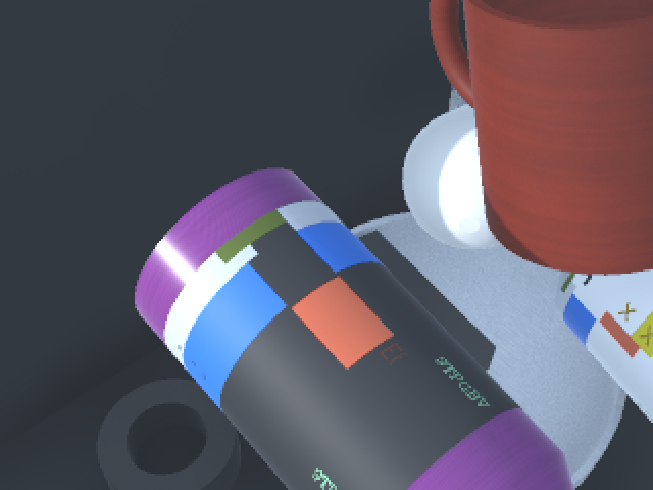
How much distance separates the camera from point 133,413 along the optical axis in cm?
52.4

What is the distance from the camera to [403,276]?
0.513 metres

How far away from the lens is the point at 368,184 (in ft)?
1.920

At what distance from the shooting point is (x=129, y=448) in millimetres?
523

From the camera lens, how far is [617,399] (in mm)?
475
